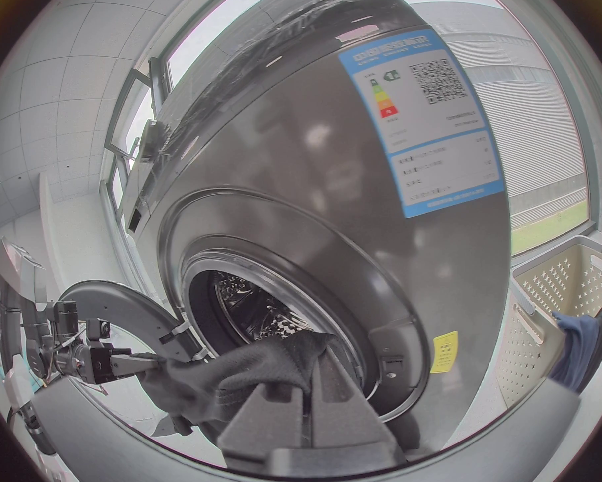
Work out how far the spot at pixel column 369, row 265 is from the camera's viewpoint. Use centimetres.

11.1

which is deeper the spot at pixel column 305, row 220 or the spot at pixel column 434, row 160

spot at pixel column 305, row 220

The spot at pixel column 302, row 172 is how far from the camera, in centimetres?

10.8

